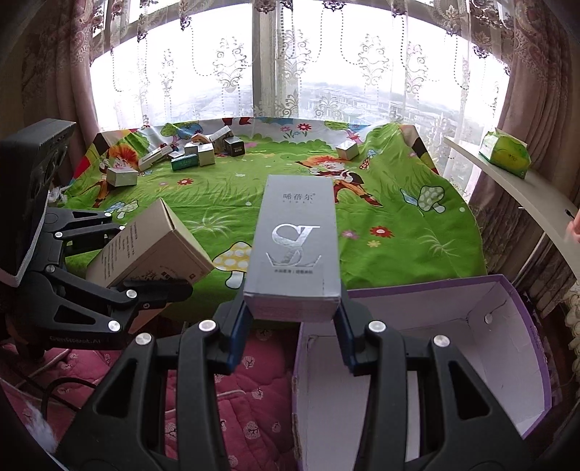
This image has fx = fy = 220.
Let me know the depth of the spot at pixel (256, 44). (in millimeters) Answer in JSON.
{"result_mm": 555}
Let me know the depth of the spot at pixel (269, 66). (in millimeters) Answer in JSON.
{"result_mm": 611}
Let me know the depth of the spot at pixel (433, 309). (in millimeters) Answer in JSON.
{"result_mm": 251}
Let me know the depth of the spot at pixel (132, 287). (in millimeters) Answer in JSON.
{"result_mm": 109}
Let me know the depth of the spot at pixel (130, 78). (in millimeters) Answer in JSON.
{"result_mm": 558}
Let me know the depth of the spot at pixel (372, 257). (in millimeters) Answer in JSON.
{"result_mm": 267}
